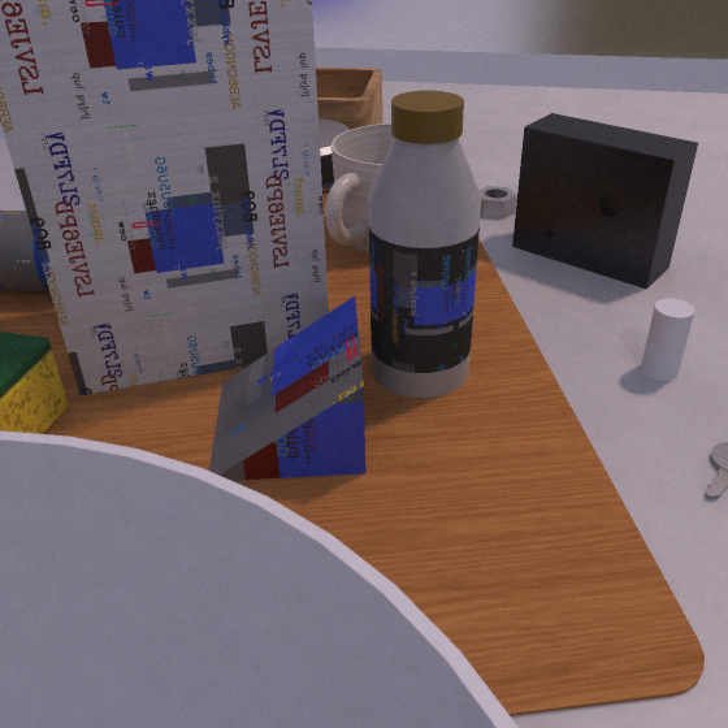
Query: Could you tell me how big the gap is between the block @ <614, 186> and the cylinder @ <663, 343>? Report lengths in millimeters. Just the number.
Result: 76
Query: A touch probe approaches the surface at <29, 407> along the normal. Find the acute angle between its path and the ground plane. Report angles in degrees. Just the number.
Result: 0
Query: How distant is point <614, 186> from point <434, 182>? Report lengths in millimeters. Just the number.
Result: 172
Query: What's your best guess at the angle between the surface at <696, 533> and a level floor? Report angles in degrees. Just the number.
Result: 0
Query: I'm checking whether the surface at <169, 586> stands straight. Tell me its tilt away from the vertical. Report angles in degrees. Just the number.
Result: 4
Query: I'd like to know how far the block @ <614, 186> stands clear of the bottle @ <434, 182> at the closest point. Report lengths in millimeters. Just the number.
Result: 126
